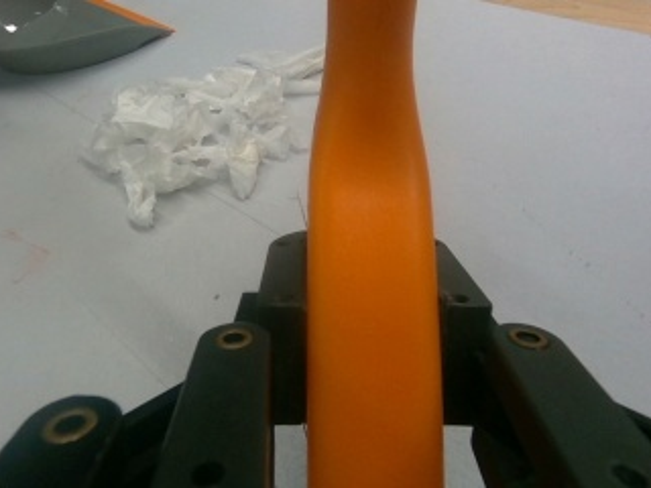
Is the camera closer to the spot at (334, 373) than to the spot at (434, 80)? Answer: yes
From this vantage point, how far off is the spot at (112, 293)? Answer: Looks like 224 millimeters.
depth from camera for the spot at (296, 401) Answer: It's roughly 77 millimeters from the lens.
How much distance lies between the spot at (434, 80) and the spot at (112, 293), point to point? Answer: The distance is about 252 millimeters.
